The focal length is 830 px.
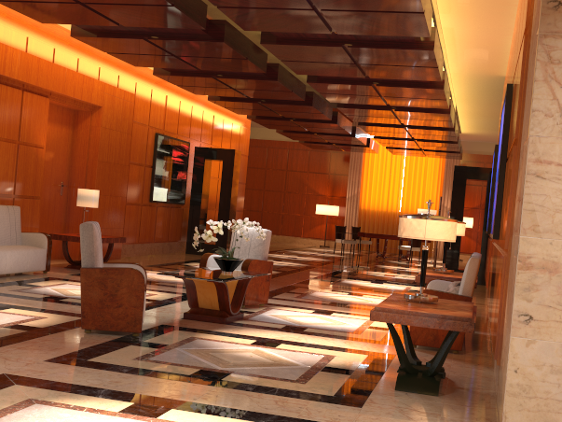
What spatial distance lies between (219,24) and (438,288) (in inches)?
169

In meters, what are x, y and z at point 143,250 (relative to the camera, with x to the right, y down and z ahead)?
(-2.88, 0.83, 17.34)

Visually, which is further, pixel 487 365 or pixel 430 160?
pixel 430 160

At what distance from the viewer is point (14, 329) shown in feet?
23.2

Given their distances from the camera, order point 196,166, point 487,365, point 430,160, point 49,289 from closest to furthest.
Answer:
1. point 487,365
2. point 49,289
3. point 196,166
4. point 430,160

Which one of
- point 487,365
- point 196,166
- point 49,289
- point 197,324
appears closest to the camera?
point 487,365

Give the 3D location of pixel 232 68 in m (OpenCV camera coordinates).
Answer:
(-0.74, -2.15, 12.52)

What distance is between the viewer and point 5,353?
602 centimetres

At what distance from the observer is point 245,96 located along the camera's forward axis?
15596 mm

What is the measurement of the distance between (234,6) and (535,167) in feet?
15.0

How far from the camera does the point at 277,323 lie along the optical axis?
8.91 meters

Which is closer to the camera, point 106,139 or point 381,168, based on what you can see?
point 106,139

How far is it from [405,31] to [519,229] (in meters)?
4.56

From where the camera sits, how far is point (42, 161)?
1293cm

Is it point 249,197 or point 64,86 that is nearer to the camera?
point 64,86

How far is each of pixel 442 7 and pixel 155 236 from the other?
28.6 ft

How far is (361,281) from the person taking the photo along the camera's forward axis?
1568 cm

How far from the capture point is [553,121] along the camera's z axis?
488cm

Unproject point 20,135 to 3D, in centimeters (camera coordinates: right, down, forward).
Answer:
(-388, -112, 1225)

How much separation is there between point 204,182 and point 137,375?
13.7m

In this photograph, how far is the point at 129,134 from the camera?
51.3ft

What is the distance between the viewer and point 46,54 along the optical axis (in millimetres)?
12773

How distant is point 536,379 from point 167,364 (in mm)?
2688
